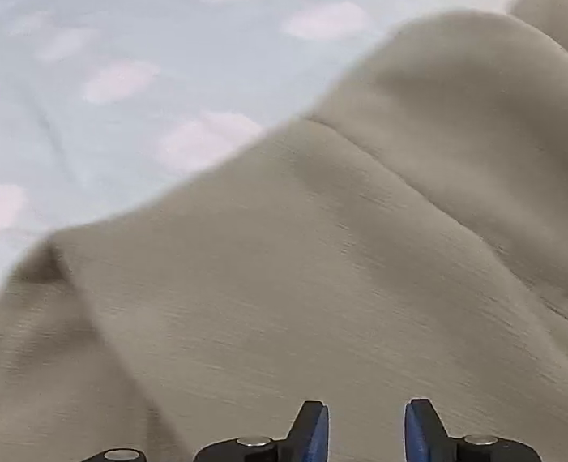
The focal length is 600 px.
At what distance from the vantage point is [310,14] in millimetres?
543

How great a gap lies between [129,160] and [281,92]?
126 mm

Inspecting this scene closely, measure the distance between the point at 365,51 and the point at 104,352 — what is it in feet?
1.055

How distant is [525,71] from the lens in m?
0.279

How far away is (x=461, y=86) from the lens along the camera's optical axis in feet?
0.940

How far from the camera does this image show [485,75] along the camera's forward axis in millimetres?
283

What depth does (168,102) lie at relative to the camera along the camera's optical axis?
0.479 meters

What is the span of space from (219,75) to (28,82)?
23.1 cm

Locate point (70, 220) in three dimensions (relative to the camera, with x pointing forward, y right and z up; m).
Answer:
(0.399, -0.148, 0.008)

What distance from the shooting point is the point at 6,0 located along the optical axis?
2.669 feet

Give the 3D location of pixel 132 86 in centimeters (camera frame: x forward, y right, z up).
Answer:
(51.4, -13.7, 12.8)

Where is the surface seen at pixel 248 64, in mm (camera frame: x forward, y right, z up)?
(498, -33, 141)

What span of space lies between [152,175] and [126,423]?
20.8 cm

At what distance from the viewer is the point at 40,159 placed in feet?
1.523

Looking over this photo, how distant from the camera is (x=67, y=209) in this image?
40.9 centimetres

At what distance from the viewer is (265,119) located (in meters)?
0.434
